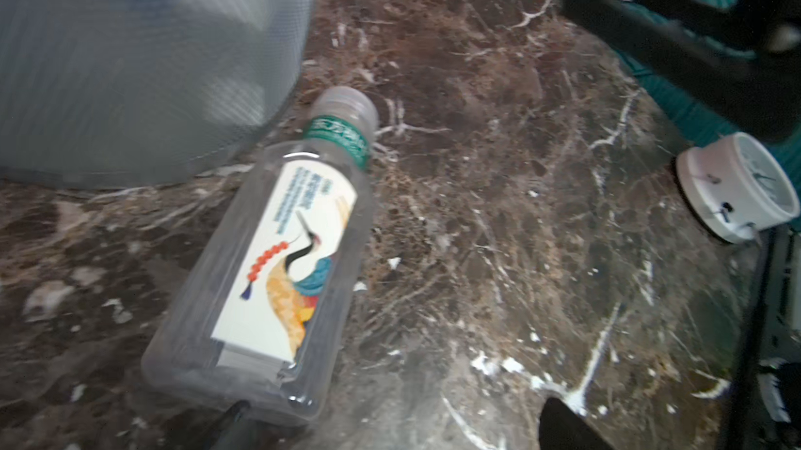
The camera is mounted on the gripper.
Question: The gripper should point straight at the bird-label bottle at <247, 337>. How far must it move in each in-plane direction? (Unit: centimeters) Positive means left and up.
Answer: [4.5, 1.4]

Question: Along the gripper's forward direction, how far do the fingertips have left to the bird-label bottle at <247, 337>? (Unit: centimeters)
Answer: 1.6

